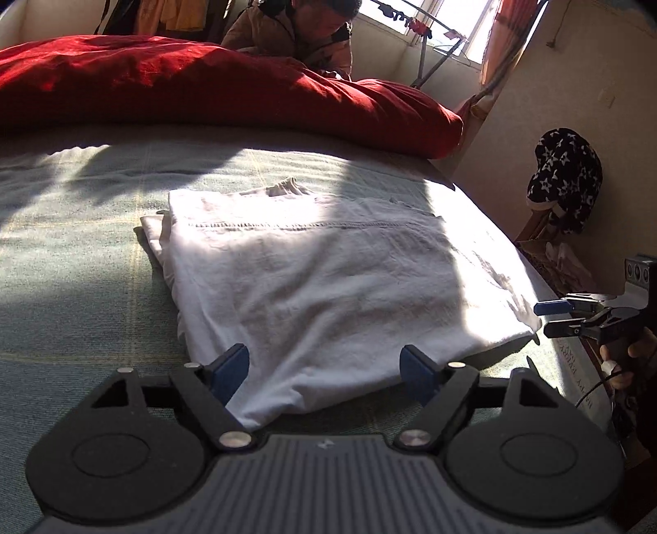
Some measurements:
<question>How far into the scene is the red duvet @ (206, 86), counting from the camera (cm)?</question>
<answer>42cm</answer>
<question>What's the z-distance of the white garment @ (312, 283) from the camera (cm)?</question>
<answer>26cm</answer>
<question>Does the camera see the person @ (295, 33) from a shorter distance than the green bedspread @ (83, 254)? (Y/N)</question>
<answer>N</answer>
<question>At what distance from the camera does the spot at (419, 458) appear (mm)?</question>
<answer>53mm</answer>
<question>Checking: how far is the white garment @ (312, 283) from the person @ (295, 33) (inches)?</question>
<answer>34in</answer>
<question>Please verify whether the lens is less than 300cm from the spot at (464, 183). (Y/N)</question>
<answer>Y</answer>
